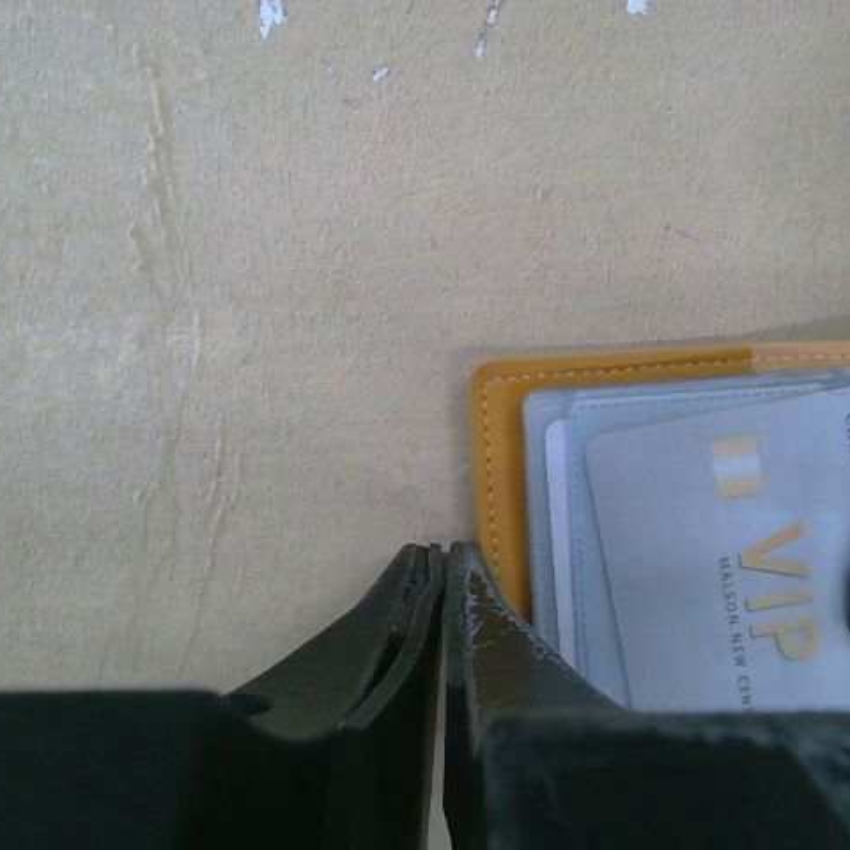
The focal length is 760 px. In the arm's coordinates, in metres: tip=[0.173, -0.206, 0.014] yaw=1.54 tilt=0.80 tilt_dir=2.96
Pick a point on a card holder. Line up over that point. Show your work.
Card holder: at (503, 464)
Where the gripper would land: (441, 555)
Gap right in the picture ≈ 0.011 m
Gap up in the picture ≈ 0.019 m
Picture right, in the arm's axes = (cos(yaw), sin(yaw)) = (cos(1.54), sin(1.54)) = (0.031, 1.000)
Picture up, in the arm's axes = (-sin(yaw), cos(yaw)) = (-1.000, 0.031)
Move = gap right × picture right + gap up × picture up = 0.011 × (0.031, 1.000) + 0.019 × (-1.000, 0.031) = (-0.019, 0.012) m
Goal = tip + move = (0.173, -0.206) + (-0.019, 0.012) = (0.154, -0.194) m
Distance to move = √((-0.019)² + 0.012²) = 0.022 m
Lined up before the move (within 0.02 m)? 0.022 ≥ 0.02, so no
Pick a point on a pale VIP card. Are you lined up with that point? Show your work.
Pale VIP card: at (734, 551)
Where the gripper would land: (441, 555)
Gap right in the picture ≈ 0.052 m
Gap up in the picture ≈ 0.004 m
Picture right, in the arm's axes = (cos(yaw), sin(yaw)) = (cos(1.54), sin(1.54)) = (0.031, 1.000)
Picture up, in the arm's axes = (-sin(yaw), cos(yaw)) = (-1.000, 0.031)
Move = gap right × picture right + gap up × picture up = 0.052 × (0.031, 1.000) + 0.004 × (-1.000, 0.031) = (-0.002, 0.052) m
Goal = tip + move = (0.173, -0.206) + (-0.002, 0.052) = (0.171, -0.154) m
Distance to move = √((-0.002)² + 0.052²) = 0.052 m
Lined up (within 0.02 m)? 0.052 ≥ 0.02, so no
